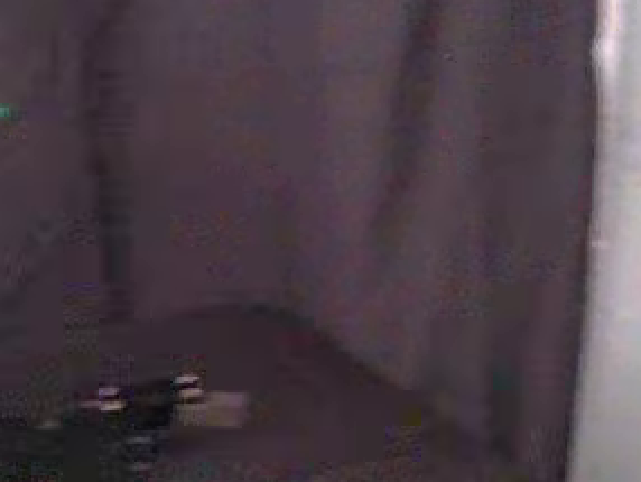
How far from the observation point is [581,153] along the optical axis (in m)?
0.877

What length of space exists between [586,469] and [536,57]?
45.8cm

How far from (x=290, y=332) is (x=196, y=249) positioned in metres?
0.131

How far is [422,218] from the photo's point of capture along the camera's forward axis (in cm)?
93.1

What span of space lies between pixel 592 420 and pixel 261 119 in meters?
0.486

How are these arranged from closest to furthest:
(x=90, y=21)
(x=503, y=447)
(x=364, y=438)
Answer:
(x=364, y=438) → (x=90, y=21) → (x=503, y=447)

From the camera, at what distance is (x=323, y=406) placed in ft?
2.331

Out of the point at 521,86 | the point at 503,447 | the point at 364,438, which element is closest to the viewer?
the point at 364,438

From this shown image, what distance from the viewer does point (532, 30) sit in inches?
34.11

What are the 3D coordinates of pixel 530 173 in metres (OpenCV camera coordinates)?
(0.209, -0.067, 0.898)

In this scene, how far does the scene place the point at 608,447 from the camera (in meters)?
0.962

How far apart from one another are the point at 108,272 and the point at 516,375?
44.3 cm

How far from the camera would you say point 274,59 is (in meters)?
0.856

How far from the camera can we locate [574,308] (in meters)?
0.916

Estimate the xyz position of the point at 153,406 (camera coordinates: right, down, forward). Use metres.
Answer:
(-0.084, 0.084, 0.439)

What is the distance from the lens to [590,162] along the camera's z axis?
34.57 inches

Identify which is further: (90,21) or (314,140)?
(314,140)

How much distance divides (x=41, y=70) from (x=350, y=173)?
318 millimetres

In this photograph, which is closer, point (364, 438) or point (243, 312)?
point (364, 438)

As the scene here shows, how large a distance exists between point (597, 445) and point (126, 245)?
553 mm

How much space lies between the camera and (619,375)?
0.933 metres

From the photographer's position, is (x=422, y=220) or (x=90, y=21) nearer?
(x=90, y=21)

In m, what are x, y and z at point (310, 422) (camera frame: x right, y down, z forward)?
(-0.008, 0.142, 0.685)
